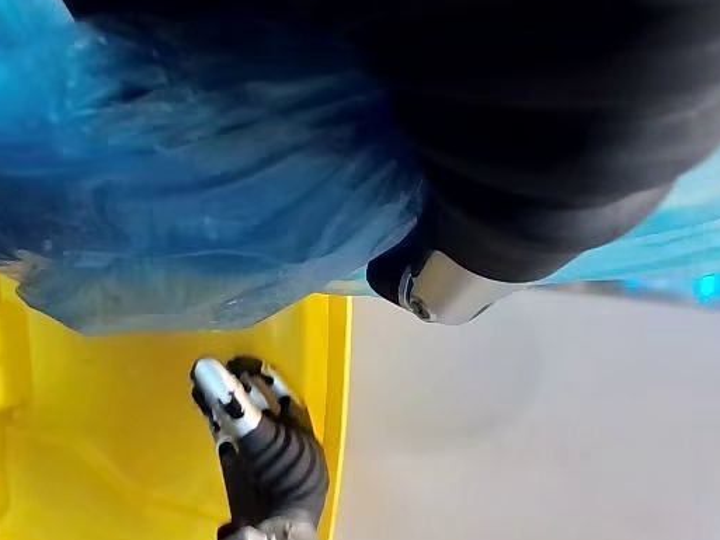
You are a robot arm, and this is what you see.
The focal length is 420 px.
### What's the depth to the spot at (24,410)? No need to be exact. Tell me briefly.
Depth: 0.32 metres.

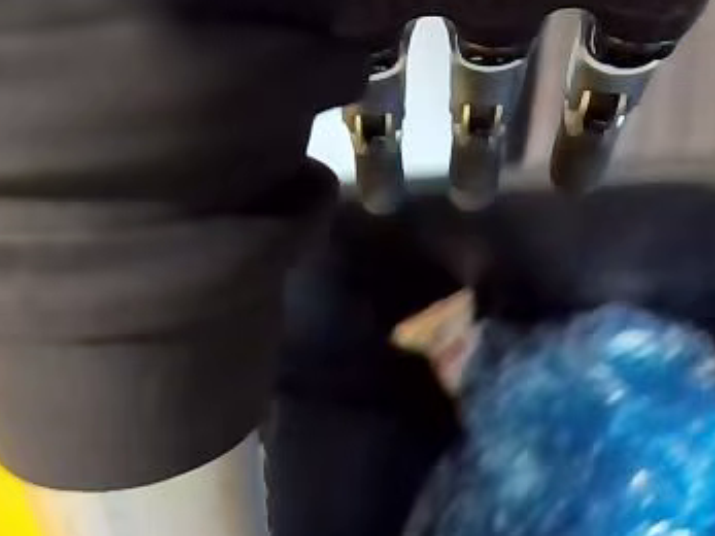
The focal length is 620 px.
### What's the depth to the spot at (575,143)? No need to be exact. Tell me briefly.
Depth: 0.16 metres.

